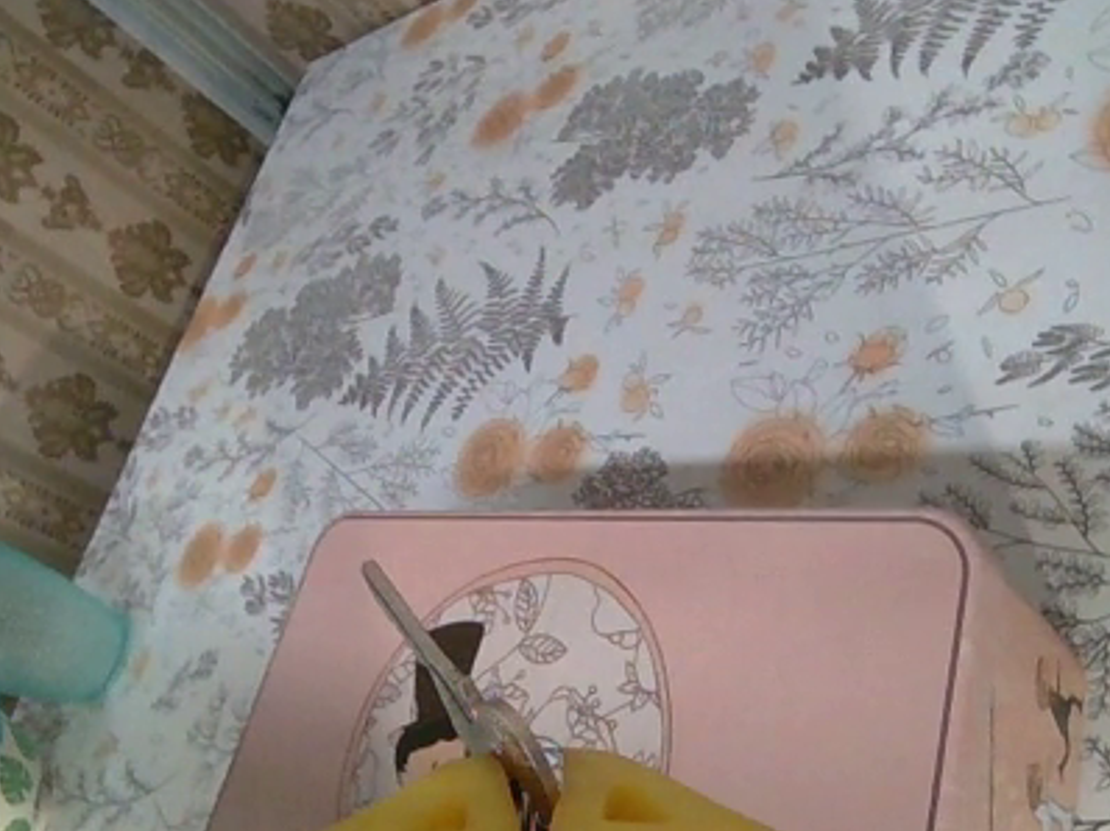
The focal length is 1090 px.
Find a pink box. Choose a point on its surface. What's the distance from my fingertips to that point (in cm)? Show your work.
Where the fingertips would meet: at (529, 821), depth ~ 9.3 cm
Pink box: at (838, 673), depth ~ 24.4 cm
Forward = object depth - fingertip depth = 24.4 - 9.3 = 15.1 cm
Right of the fingertips ~ 7.1 cm
Down from the fingertips ~ 2.4 cm
Distance = sqrt(forward**2 + right**2 + down**2) = sqrt(15.1**2 + 7.1**2 + 2.4**2) = 16.9 cm
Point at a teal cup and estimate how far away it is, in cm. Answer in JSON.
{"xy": [1, 623], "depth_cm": 56.5}
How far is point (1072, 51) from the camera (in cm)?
39.6
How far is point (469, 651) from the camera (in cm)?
32.3
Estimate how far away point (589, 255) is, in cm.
52.3
